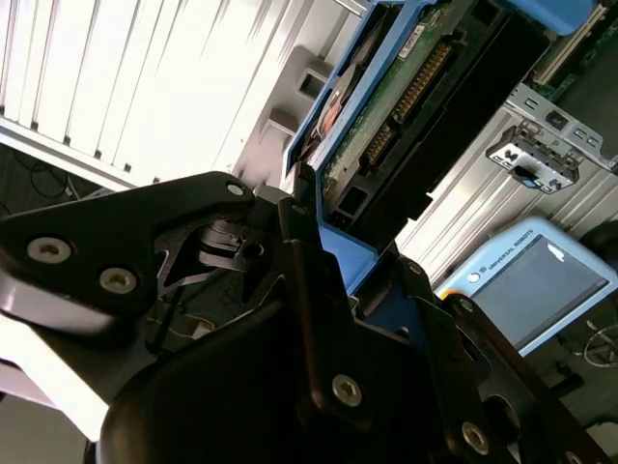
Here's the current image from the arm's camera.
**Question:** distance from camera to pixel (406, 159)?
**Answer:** Estimated at 5.0 in.

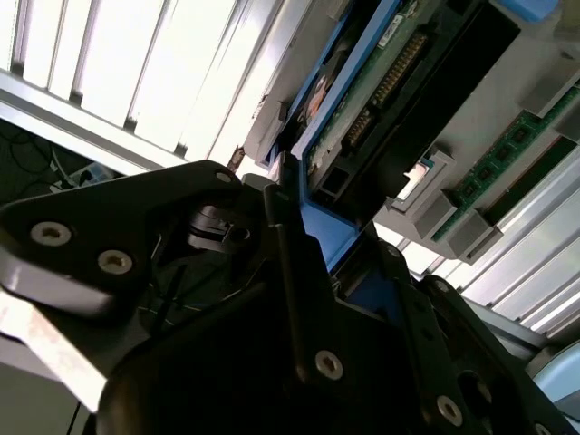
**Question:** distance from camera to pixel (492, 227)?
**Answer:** Estimated at 10.8 in.

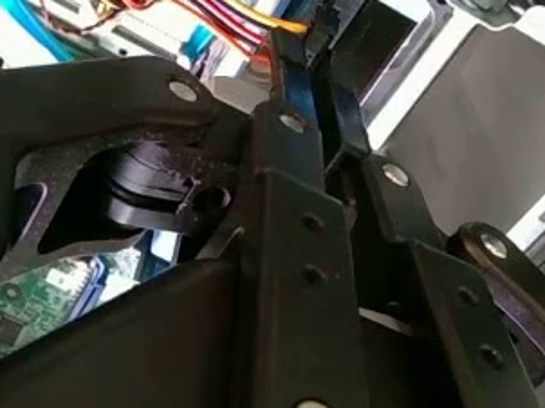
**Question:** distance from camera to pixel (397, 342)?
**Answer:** Estimated at 3.7 in.

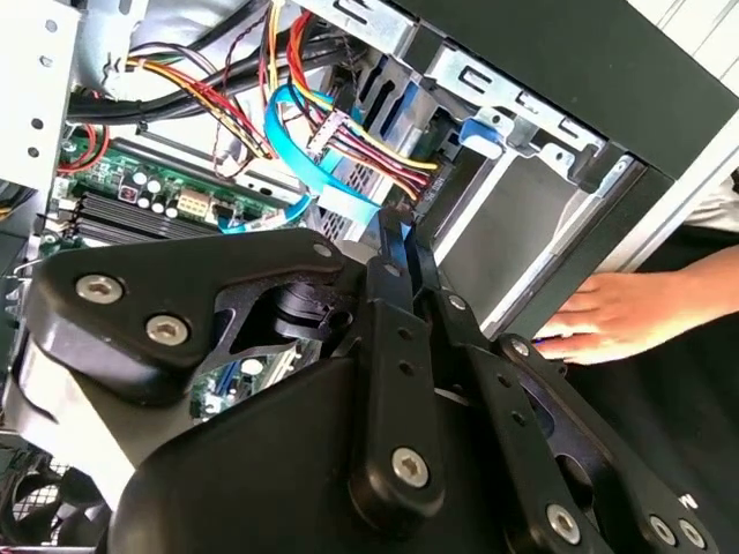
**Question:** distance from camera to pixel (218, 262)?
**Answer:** Estimated at 3.6 in.

